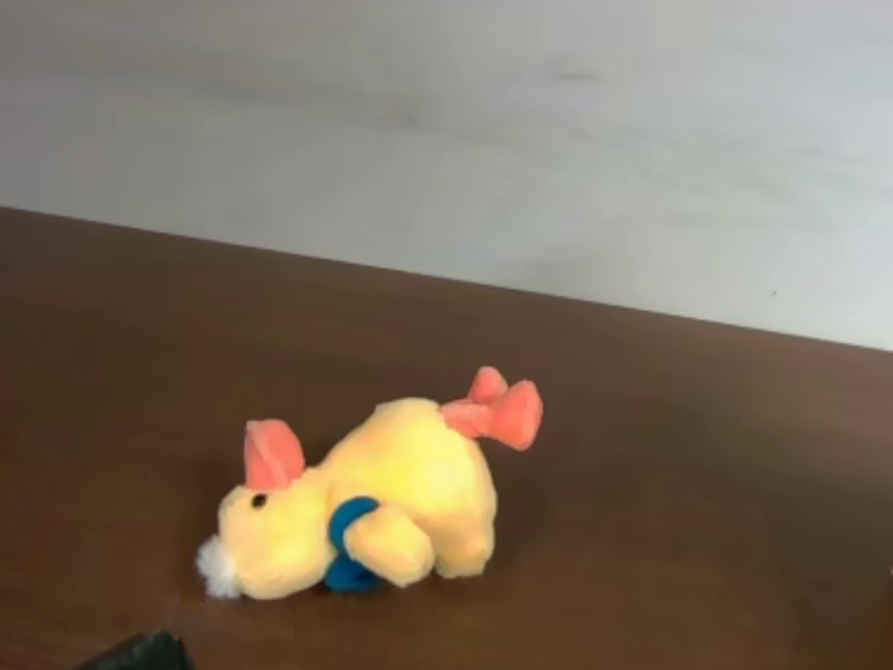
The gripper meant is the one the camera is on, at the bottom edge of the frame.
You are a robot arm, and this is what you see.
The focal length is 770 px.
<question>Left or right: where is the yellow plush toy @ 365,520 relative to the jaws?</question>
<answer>The yellow plush toy @ 365,520? left.</answer>
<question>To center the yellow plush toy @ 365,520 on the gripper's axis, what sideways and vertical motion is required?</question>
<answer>It's 3.0 in left and 4.1 in down.</answer>
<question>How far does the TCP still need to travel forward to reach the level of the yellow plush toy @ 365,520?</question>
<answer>About 6.9 in along the axis.</answer>
